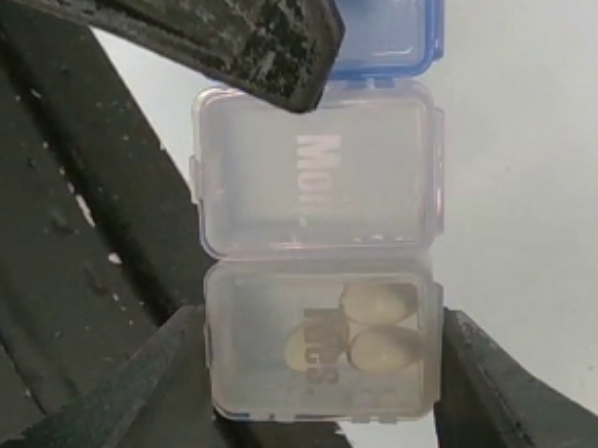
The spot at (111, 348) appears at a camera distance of 33.9cm.
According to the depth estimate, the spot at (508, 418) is 9.2cm from the camera.
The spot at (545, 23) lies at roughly 33.5cm from the camera.
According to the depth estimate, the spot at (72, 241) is 34.4cm from the camera.
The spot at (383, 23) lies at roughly 12.3cm from the camera.
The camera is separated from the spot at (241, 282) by 13.4cm.
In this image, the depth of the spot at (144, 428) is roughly 9.1cm.
